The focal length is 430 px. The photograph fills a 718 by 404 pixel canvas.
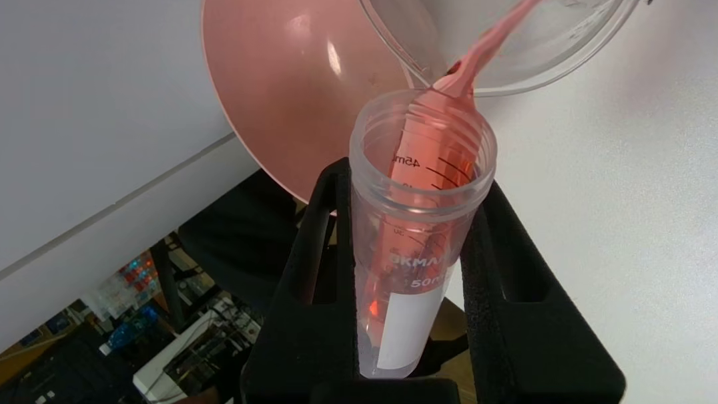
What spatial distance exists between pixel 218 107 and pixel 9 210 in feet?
0.590

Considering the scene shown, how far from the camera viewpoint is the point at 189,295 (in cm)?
170.9

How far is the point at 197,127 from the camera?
1.299 ft

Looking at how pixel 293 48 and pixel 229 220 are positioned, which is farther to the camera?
pixel 229 220

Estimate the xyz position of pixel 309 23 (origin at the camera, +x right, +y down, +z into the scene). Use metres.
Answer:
(-0.030, -0.110, 0.260)

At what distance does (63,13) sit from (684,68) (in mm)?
316

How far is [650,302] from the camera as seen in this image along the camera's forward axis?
10.15 inches

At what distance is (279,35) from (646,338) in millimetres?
304

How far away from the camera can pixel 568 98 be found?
0.217m

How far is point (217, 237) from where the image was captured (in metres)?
0.978

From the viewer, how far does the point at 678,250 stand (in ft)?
0.746

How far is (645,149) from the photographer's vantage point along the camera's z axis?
20.9cm

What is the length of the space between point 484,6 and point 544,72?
12.8 cm

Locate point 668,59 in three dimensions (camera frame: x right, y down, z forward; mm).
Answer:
(135, -62, 181)

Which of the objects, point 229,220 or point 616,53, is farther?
point 229,220

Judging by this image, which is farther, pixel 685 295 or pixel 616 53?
pixel 685 295

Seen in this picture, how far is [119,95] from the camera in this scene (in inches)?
11.94
